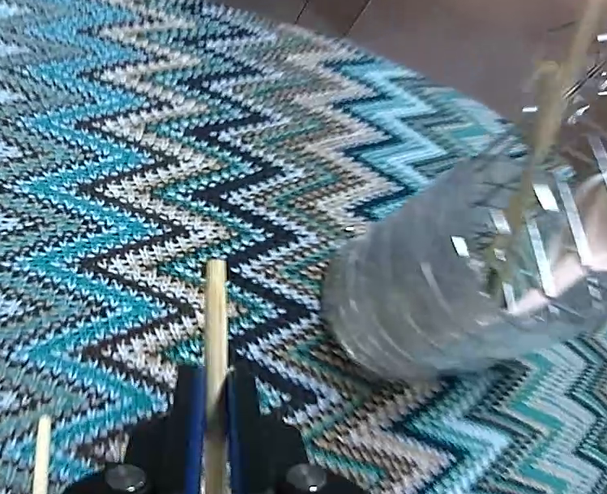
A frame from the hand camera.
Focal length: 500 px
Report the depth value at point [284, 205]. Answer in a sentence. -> From where the picture was taken, point [284, 205] is about 26 centimeters away.
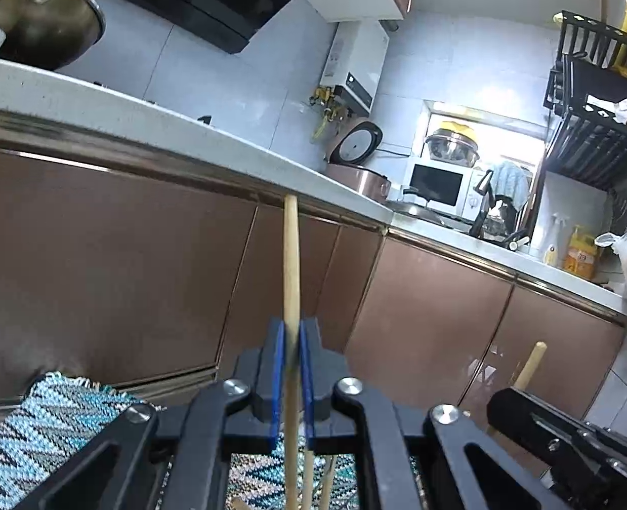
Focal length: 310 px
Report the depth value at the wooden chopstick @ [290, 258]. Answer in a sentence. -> From where the picture was taken, the wooden chopstick @ [290, 258] is about 13 centimeters away.
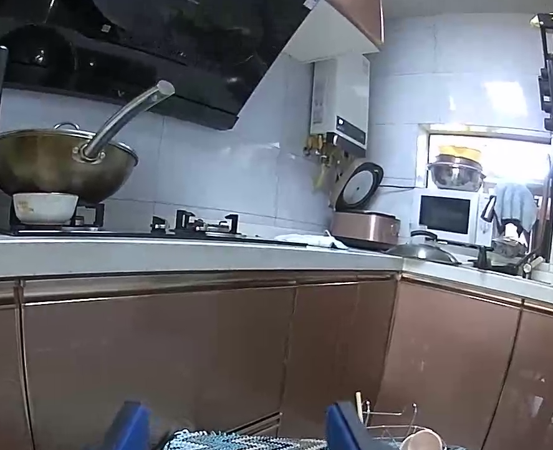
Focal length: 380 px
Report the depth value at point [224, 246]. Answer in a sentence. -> From where the picture was taken, point [224, 246] is about 64 centimeters away.
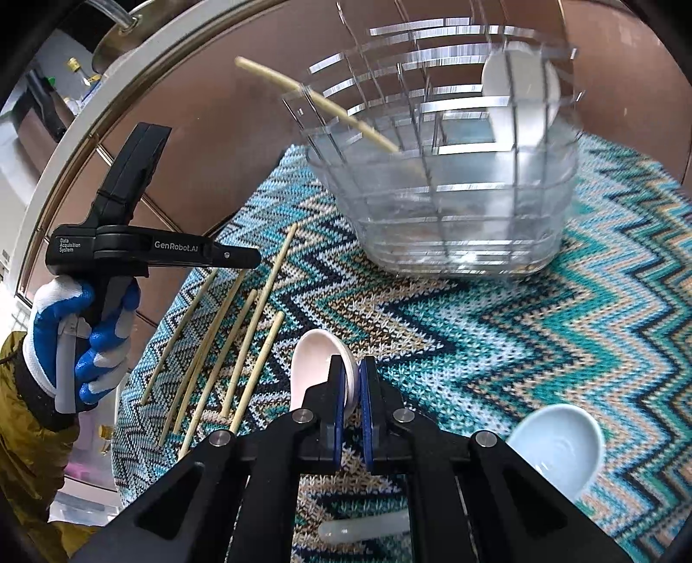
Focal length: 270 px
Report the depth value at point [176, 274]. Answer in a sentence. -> From where the picture was taken, point [176, 274] is about 47 centimeters away.
